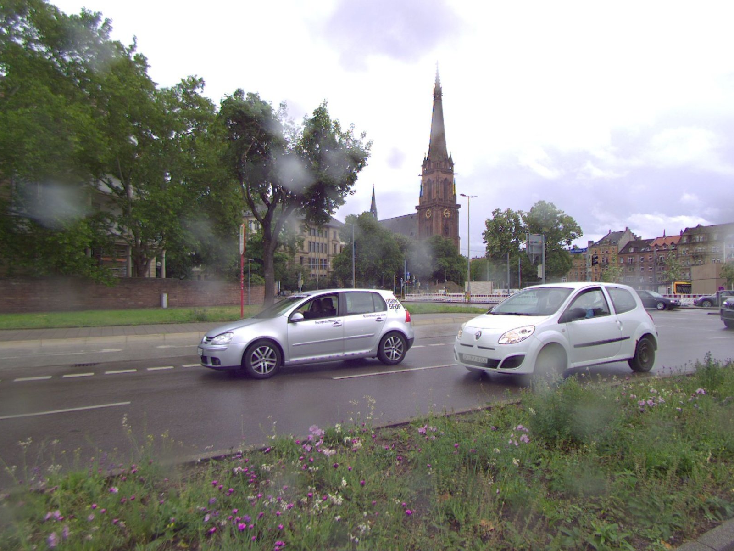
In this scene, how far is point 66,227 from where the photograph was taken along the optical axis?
26.3 metres

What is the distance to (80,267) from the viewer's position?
1146 inches

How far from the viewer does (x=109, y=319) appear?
50.1 feet

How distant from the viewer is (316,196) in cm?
2353

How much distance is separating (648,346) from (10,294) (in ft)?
108

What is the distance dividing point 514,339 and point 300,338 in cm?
352

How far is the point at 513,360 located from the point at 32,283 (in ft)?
103

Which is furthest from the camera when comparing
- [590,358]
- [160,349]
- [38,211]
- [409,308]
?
[38,211]

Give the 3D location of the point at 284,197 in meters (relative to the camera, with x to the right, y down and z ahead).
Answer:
(-4.05, -3.69, 22.05)

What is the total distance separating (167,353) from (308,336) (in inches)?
182

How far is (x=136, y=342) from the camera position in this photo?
41.6 ft

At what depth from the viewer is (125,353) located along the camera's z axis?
1051cm

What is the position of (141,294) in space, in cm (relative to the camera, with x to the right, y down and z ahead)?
(-1776, 143, 3516)

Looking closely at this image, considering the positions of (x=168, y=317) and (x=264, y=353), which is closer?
(x=264, y=353)

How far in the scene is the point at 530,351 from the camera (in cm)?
693

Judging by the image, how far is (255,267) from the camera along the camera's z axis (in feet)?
196

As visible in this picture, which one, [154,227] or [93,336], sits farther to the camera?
[154,227]

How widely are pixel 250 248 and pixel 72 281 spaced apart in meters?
32.1

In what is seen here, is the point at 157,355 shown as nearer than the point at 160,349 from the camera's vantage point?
Yes

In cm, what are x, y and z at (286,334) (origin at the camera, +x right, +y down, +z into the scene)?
(-138, 96, 761)

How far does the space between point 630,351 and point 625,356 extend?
118mm

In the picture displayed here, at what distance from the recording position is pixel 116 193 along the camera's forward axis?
124 feet

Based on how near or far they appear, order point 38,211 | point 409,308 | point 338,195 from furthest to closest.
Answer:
point 38,211 > point 338,195 > point 409,308
